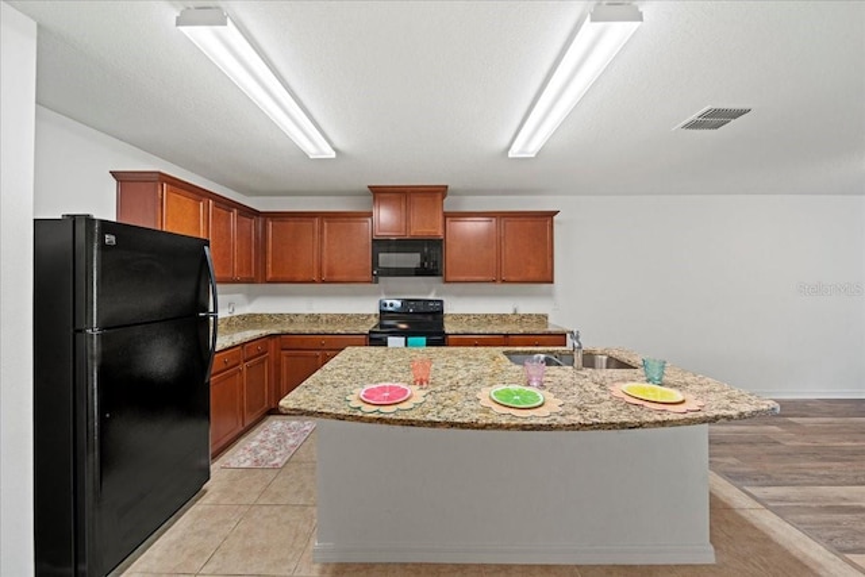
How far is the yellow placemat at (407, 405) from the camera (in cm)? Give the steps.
Edges: (346, 399), (427, 396)
Physical size ≈ 33.0 cm
Size in the image = sqrt((427 - 346)^2 + (399 - 396)^2) = 81 px
Focal length ≈ 390 px
Distance = focal length * physical size / size in the image = 390 * 33.0 / 81 = 158.9 cm
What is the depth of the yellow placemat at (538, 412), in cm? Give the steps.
Edges: (476, 397), (562, 407)
Physical size ≈ 33.6 cm
Size in the image = sqrt((562 - 476)^2 + (407 - 397)^2) = 87 px
Distance = focal length * physical size / size in the image = 390 * 33.6 / 87 = 150.6 cm
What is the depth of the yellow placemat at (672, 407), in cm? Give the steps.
Edges: (609, 389), (702, 406)
Physical size ≈ 37.9 cm
Size in the image = sqrt((702 - 609)^2 + (406 - 389)^2) = 95 px
Distance = focal length * physical size / size in the image = 390 * 37.9 / 95 = 155.6 cm
